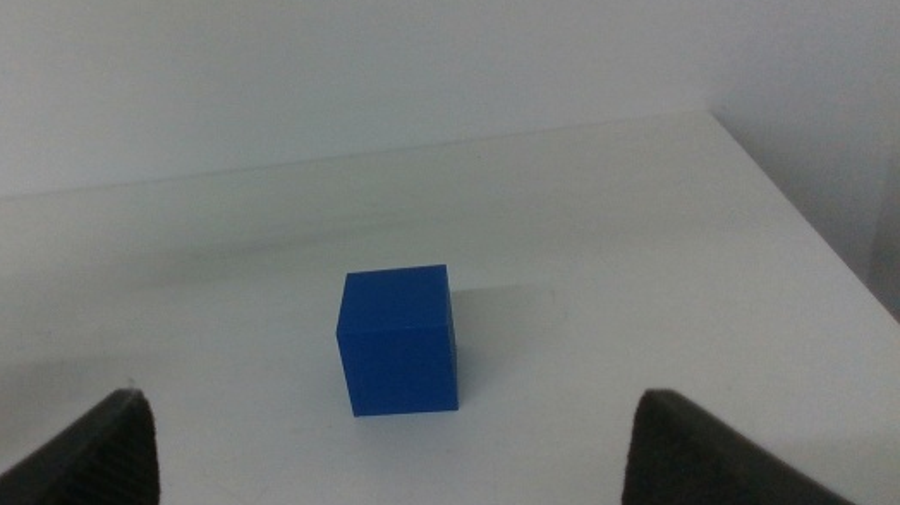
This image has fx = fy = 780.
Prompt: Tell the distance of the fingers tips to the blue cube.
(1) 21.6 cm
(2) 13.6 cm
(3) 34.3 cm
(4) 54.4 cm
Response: (1) 21.6 cm

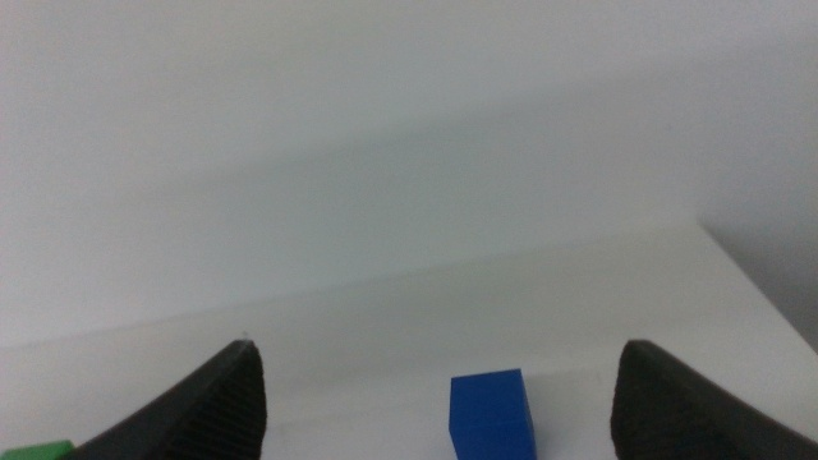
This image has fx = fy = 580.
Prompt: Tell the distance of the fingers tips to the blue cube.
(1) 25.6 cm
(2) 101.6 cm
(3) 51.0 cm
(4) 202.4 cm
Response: (1) 25.6 cm

